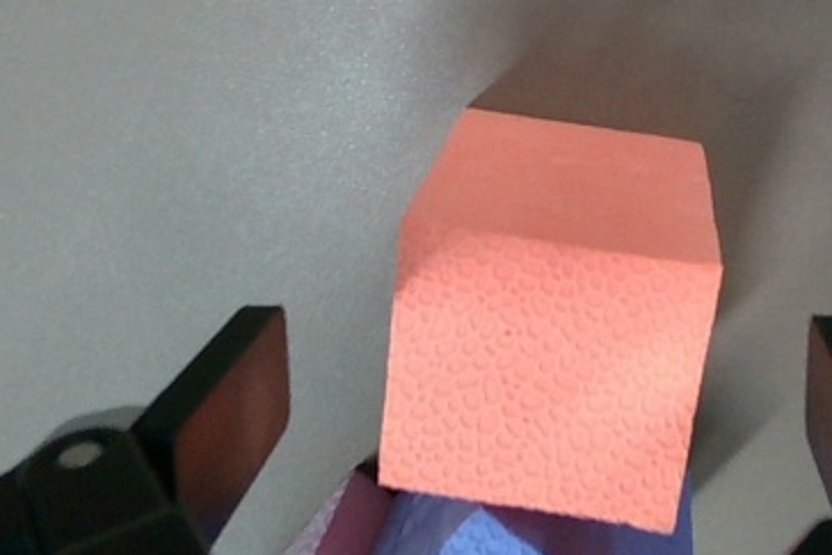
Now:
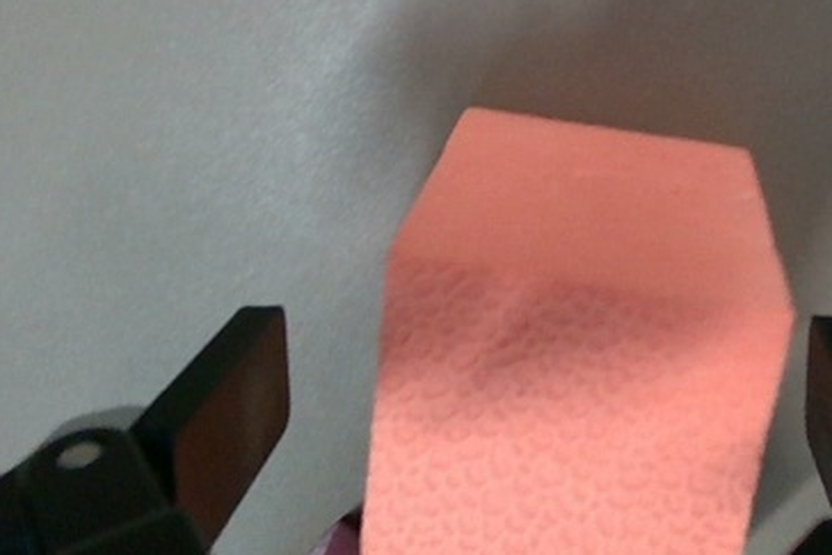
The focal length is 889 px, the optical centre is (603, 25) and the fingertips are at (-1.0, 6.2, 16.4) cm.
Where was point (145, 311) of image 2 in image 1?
[188, 285]
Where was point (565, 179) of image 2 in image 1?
[545, 166]
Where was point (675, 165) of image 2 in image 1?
[638, 155]
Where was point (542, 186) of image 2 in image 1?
[526, 171]
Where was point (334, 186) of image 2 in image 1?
[352, 175]
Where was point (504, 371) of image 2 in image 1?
[493, 315]
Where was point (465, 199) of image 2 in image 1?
[462, 181]
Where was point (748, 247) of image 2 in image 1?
[694, 218]
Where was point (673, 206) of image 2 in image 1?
[633, 186]
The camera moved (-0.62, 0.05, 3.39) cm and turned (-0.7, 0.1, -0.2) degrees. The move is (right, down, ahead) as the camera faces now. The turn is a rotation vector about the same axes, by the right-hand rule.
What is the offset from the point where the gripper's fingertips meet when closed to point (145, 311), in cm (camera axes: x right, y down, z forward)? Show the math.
Match in image 1: (188, 285)
Lens distortion: small
Corrected for the turn = (188, 285) rotated by (0.7, -0.1, 0.2) degrees = (187, 272)
Disparity in x = 187 - 145 = 42 px
Pixels from centre = 187 - 603 = -416 px
Depth = (focal length · move right - pixels from centre · move ahead) / disparity = (889 · (-0.62) - (-416) · 3.39) / 42 = (-551.18 - (-1410.24)) / 42 = 859.06 / 42 = 20.5 cm
Right of the camera ≈ -10.7 cm
Down from the camera ≈ 6.7 cm
From the fingertips = (right, down, depth) - fingertips = (-10.7, 6.7, 20.5) - (-1.0, 6.2, 16.4) = (-9.7, 0.5, 4.1) cm
Between the fingers? no
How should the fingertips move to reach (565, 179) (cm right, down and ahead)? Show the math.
Match in image 1: (545, 166)
Lens distortion: small
Corrected for the turn = (545, 166) rotated by (0.7, -0.1, 0.2) degrees = (543, 155)
Disparity in y = 155 - 179 = -24 px
Pixels from centre = 155 - 25 = 130 px
Depth = (focal length · move down - pixels from centre · move ahead) / disparity = (889 · 0.05 - 130 · 3.39) / (-24) = (44.45 - 440.7) / (-24) = -396.25 / (-24) = 16.5 cm
Right of the camera = (x - centre x) · depth / focal length = (565 - 603) · 16.5 / 889 = -0.7 cm
Down from the camera = (y - centre y) · depth / focal length = (179 - 25) · 16.5 / 889 = 2.9 cm
From the fingertips = (right, down, depth) - fingertips = (-0.7, 2.9, 16.5) - (-1.0, 6.2, 16.4) = (0.3, -3.3, 0.1) cm
Between the fingers? no
